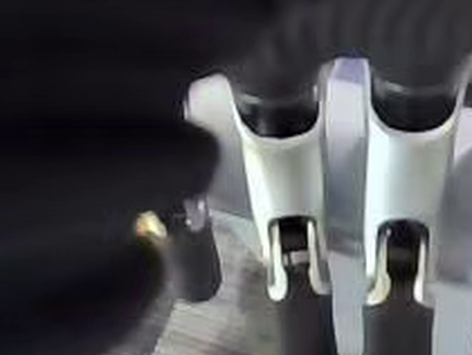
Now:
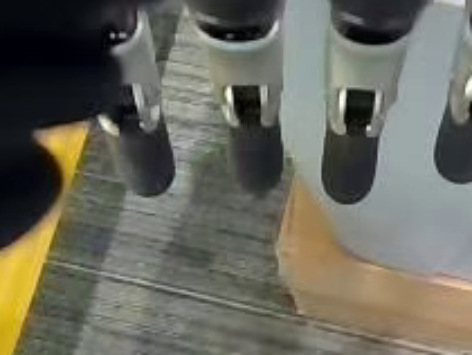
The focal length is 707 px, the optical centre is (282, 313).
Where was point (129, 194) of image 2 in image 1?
[177, 300]
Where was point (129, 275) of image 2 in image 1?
out of view
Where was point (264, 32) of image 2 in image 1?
on the gripper
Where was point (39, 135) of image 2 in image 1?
on the gripper
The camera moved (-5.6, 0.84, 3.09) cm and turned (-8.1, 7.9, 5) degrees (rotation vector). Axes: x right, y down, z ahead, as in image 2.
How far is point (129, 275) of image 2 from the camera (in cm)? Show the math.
Match in image 1: out of view, so can't triangulate
Estimated depth ≈ 60.2 cm
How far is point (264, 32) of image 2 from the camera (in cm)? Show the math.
Match in image 1: it moves with the camera, so can't triangulate
Estimated depth ≈ 11.5 cm
